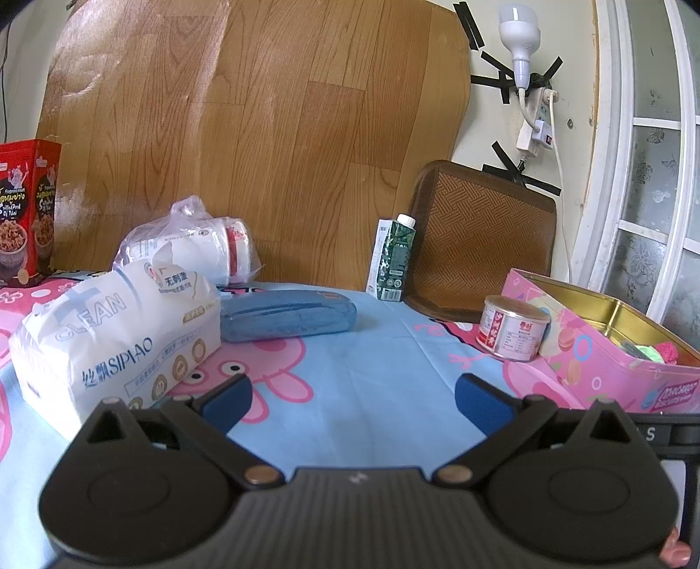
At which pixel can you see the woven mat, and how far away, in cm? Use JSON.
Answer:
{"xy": [481, 237], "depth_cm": 54.7}

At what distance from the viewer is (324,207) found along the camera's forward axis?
48.9cm

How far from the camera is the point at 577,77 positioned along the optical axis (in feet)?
1.64

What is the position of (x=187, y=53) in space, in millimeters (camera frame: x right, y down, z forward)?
(-260, -376, 335)

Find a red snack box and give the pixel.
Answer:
(27, 210)

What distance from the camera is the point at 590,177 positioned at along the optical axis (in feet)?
1.94

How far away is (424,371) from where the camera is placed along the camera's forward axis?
0.917 feet

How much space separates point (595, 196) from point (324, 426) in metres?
0.78

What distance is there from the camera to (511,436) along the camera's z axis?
7.0cm

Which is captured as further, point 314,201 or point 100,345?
point 314,201

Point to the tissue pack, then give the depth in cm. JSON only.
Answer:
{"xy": [118, 337], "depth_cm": 13.5}

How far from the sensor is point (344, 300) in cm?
33.4

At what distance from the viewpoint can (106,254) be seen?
401 millimetres

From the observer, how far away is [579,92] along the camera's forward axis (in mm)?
515

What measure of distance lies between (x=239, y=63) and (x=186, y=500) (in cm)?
52.6

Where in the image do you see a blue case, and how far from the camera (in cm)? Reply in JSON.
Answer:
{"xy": [287, 317], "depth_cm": 29.2}

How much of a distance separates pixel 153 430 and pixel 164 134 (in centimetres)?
48.1

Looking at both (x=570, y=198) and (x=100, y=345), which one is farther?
(x=570, y=198)

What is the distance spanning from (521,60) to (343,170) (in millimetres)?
369

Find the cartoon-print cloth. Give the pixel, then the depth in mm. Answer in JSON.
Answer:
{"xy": [359, 359], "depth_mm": 280}

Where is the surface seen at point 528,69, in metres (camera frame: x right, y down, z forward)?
(0.285, -0.388, 0.385)

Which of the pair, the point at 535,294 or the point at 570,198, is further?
the point at 570,198
